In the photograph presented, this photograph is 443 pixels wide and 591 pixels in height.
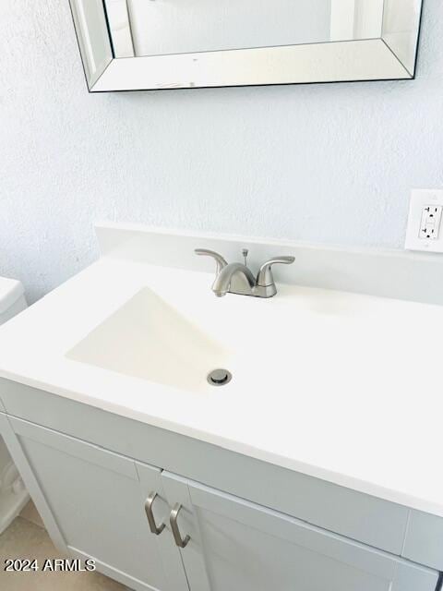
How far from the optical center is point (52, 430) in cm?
97

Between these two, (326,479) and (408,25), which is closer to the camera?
(326,479)

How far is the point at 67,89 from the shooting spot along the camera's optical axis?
1101mm

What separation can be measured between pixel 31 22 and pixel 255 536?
123 cm

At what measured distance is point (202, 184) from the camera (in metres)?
1.07

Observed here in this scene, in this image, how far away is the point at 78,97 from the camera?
3.60 feet

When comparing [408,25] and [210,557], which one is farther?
[210,557]

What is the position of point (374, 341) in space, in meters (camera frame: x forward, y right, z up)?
(0.91, 0.31, -0.09)

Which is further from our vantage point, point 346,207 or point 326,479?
point 346,207

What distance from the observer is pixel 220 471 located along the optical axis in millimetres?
765

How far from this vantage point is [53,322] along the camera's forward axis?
1.01 meters

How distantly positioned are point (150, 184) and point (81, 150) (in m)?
0.22

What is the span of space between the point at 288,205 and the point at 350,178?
0.15 metres

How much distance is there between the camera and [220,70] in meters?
0.90

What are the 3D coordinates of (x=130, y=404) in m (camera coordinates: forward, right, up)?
(0.76, -0.16, -0.19)

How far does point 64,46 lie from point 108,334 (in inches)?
27.2

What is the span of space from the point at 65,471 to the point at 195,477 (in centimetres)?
41

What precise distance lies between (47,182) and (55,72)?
307 mm

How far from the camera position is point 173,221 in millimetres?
1154

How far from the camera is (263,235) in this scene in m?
1.07

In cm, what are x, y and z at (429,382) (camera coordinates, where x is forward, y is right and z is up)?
(79, 37, -15)

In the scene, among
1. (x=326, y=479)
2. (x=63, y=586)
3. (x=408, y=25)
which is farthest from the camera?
(x=63, y=586)

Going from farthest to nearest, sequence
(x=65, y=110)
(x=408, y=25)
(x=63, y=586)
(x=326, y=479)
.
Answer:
(x=63, y=586)
(x=65, y=110)
(x=408, y=25)
(x=326, y=479)
